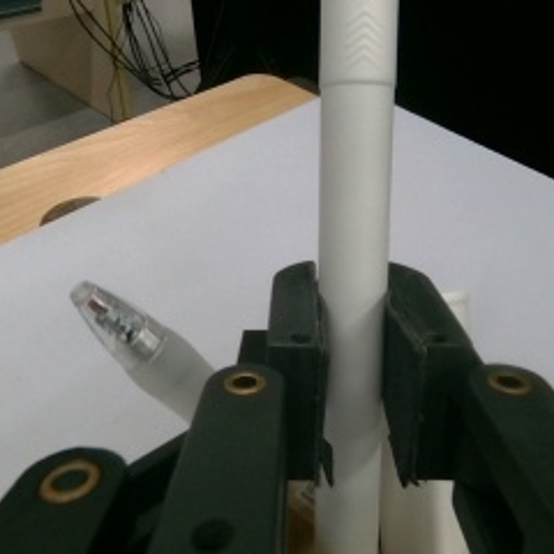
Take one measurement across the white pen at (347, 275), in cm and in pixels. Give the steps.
Physical size ≈ 1.3 cm
Endpoints: (317, 275), (386, 277)
Size in pixels = √((386 − 317)² + (277 − 275)²) = 69 px
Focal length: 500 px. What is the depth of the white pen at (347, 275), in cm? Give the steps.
Depth = focal length × physical size / size in pixels = 500 × 1.3 / 69 = 9.4 cm
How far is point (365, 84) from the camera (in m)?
0.086
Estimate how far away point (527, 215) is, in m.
0.325
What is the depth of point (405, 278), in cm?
9.9
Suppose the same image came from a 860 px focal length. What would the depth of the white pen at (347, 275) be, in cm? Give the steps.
Depth = focal length × physical size / size in pixels = 860 × 1.3 / 69 = 16.2 cm
